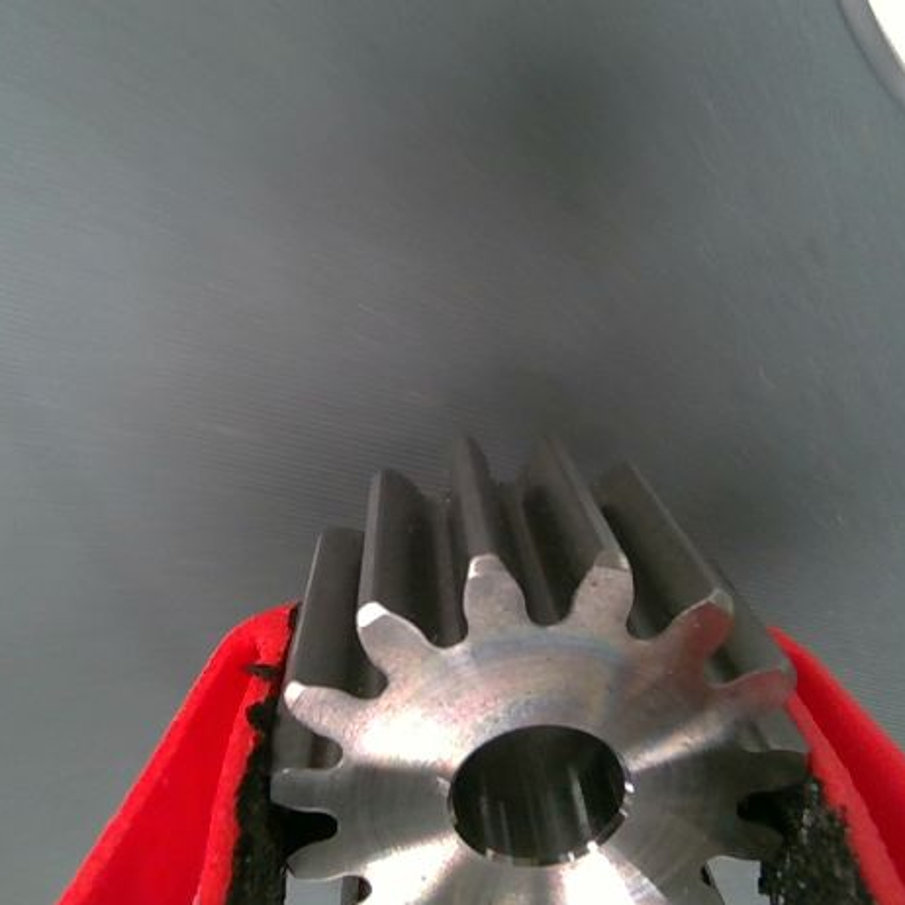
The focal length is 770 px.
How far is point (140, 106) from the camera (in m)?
0.114
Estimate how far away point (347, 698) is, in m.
0.065
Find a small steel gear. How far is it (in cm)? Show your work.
Position in the image: (567, 762)
Opposite edges: (310, 728), (753, 728)
Size in the image = 753 - 310 = 443 px
Actual size: about 3.9 cm
Depth = focal length * actual size / size in the image = 770 * 3.9 / 443 = 6.8 cm
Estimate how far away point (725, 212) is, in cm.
12.2
